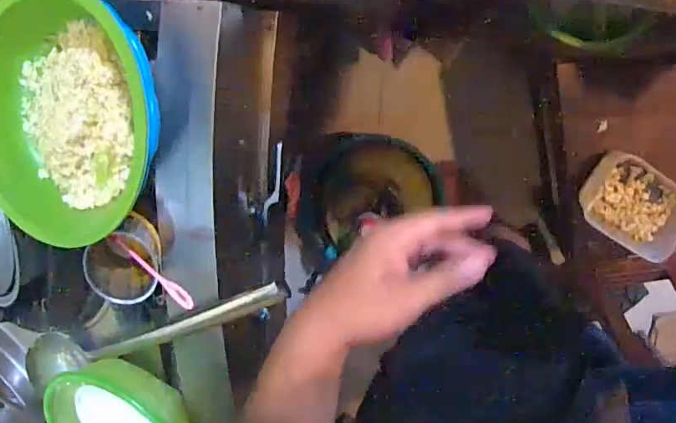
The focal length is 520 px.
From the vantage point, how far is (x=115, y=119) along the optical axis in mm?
473

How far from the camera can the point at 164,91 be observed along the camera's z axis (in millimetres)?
518

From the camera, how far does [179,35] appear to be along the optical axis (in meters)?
0.493

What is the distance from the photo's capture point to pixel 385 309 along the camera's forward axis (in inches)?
13.44

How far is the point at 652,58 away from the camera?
733 mm
